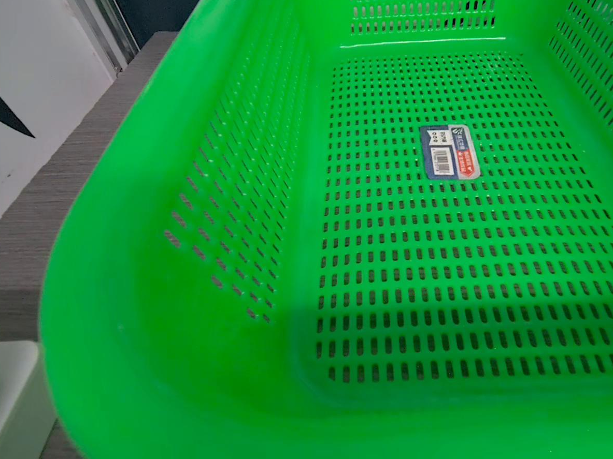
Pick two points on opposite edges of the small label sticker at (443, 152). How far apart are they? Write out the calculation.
True size ≈ 3.4 cm
Edges: (424, 154), (475, 151)
Size in the image = √((475 − 424)² + (154 − 151)²) = 51 px
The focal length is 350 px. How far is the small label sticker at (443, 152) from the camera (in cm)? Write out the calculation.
Distance from the camera = focal length × true size ÷ size in the image = 350 × 3.4 ÷ 51 = 23.3 cm
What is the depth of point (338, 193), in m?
0.215
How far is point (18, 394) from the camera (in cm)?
13.0
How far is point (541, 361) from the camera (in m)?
0.149
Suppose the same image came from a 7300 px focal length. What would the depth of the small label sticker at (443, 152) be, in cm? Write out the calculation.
Distance from the camera = focal length × true size ÷ size in the image = 7300 × 3.4 ÷ 51 = 486.7 cm
